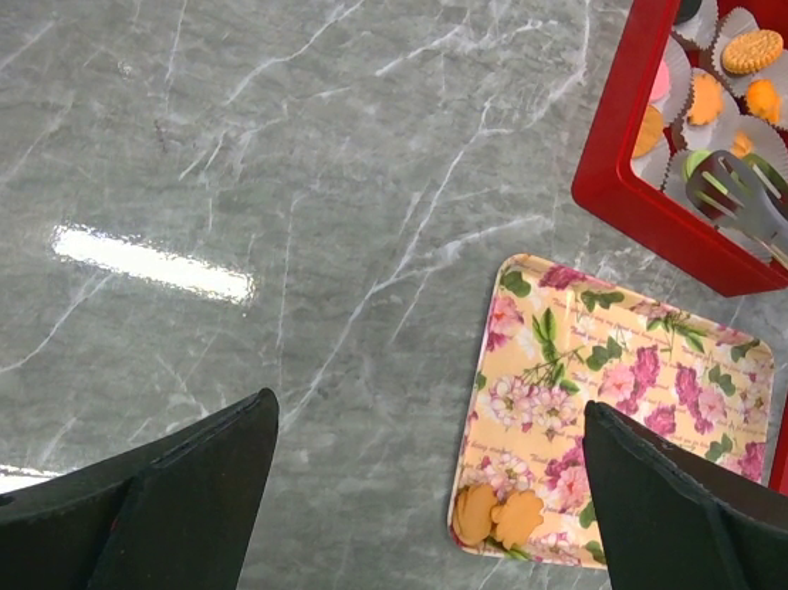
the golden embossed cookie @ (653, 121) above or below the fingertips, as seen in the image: above
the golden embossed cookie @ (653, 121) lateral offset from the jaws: right: 16.4 cm
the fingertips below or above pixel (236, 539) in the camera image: above
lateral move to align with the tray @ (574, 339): right: 9.9 cm
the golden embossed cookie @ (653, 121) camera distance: 44.1 cm
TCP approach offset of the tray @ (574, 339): 19.6 cm
